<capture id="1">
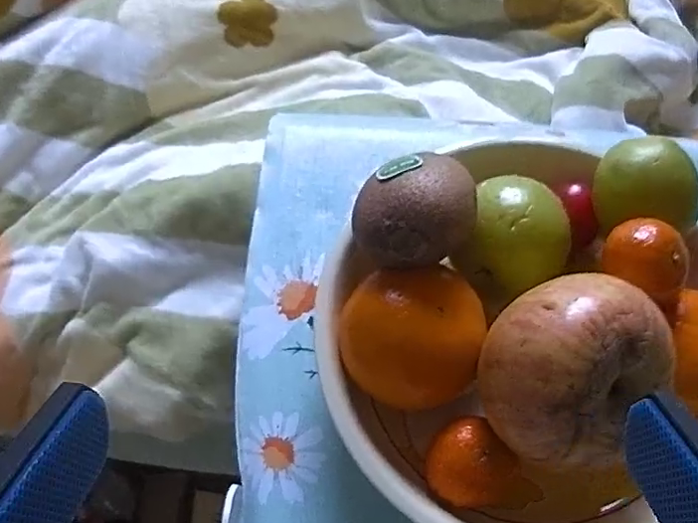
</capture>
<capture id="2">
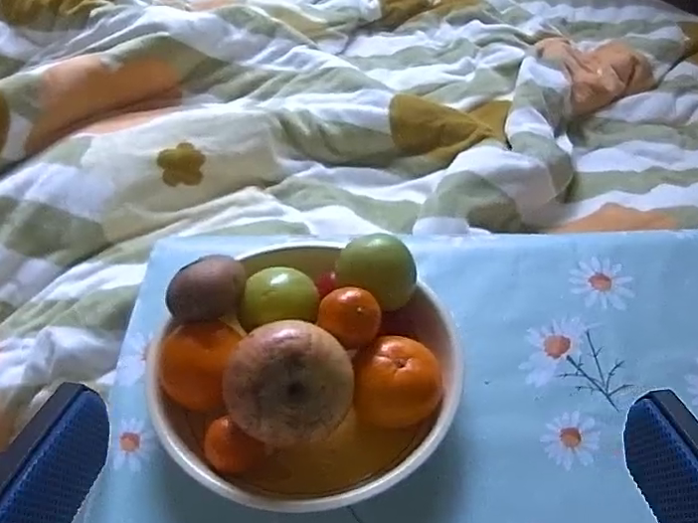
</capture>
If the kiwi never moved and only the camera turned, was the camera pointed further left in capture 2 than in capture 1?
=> no
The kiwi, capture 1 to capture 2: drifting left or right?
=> left
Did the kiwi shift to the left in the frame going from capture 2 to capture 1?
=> no
